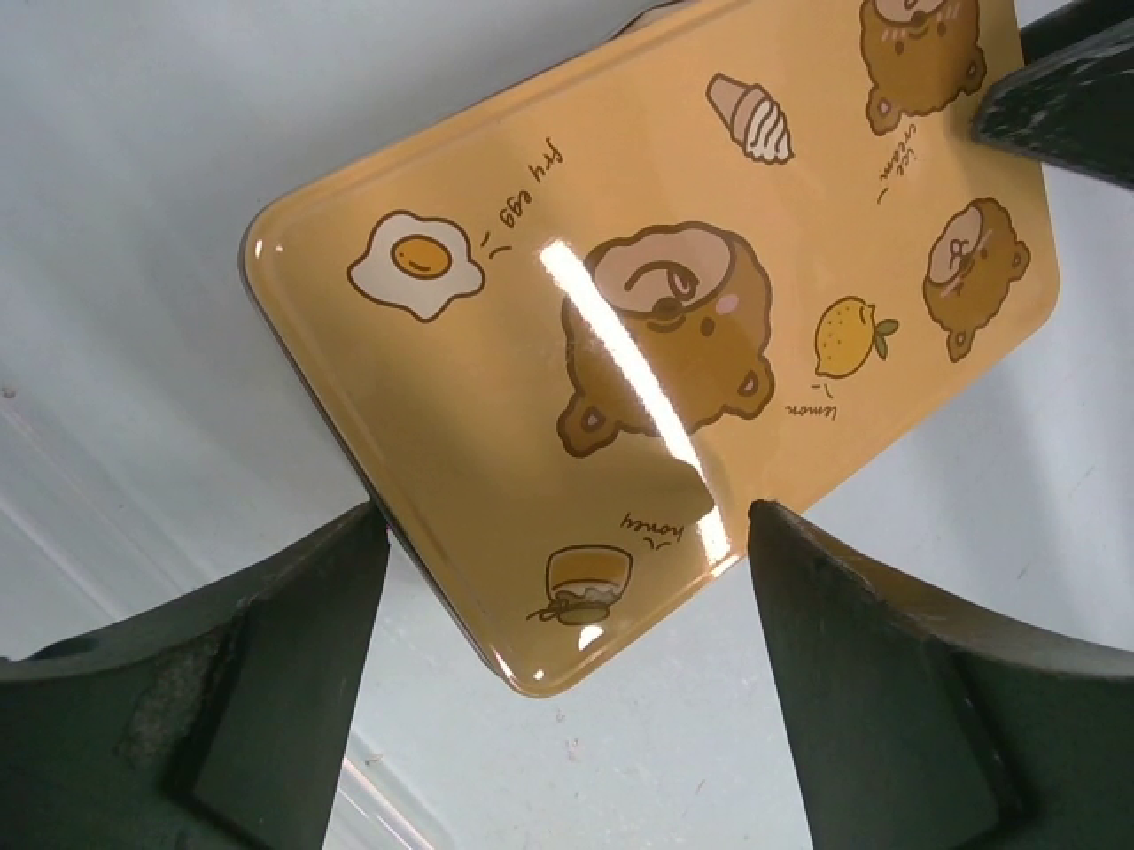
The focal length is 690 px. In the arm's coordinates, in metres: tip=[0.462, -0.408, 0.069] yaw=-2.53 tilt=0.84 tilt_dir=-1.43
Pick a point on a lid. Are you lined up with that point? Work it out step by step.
Lid: at (651, 293)
Spot straight below the gripper: (564, 512)
Offset right in the picture ≈ 0.018 m
Offset up in the picture ≈ 0.046 m
Picture right, in the arm's axes = (cos(yaw), sin(yaw)) = (cos(-2.53), sin(-2.53)) = (-0.819, -0.574)
Picture up, in the arm's axes = (-sin(yaw), cos(yaw)) = (0.574, -0.819)
Move = offset right × picture right + offset up × picture up = 0.018 × (-0.819, -0.574) + 0.046 × (0.574, -0.819) = (0.012, -0.048) m
Goal = tip + move = (0.462, -0.408) + (0.012, -0.048) = (0.474, -0.456) m
Length of the move = √(0.012² + (-0.048)²) = 0.049 m
Lined up (within 0.02 m)? 0.049 ≥ 0.02, so no
